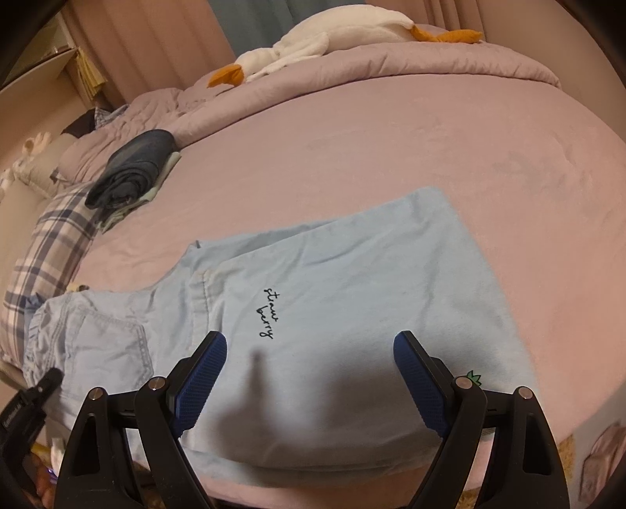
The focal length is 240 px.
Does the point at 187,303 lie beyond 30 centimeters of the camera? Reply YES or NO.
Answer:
NO
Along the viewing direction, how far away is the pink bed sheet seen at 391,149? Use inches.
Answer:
10
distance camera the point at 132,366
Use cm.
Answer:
17
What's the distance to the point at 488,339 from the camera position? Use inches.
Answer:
4
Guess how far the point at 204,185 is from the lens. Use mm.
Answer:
352
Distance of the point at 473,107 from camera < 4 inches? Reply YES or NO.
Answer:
NO
